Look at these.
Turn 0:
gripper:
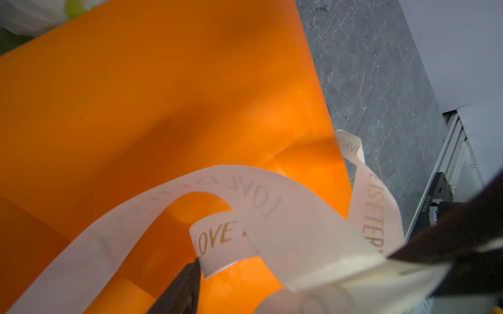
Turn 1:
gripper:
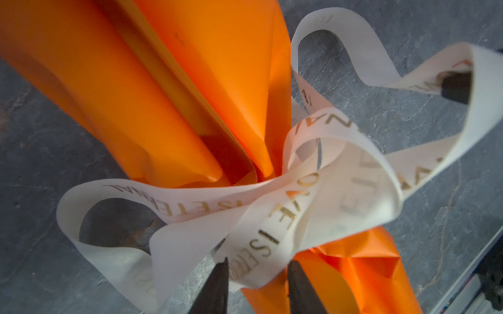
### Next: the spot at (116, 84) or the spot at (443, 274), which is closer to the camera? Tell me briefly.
The spot at (116, 84), I think.

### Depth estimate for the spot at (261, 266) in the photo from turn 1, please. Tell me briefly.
87 mm from the camera.

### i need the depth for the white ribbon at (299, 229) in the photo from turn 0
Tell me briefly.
Somewhere near 66 mm.

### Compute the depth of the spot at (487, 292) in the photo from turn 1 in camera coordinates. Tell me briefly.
It's roughly 272 mm from the lens.

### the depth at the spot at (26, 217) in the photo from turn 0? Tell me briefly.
Around 91 mm.

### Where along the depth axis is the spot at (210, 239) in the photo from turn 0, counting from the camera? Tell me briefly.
Approximately 102 mm.

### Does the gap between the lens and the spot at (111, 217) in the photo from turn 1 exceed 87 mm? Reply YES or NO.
YES

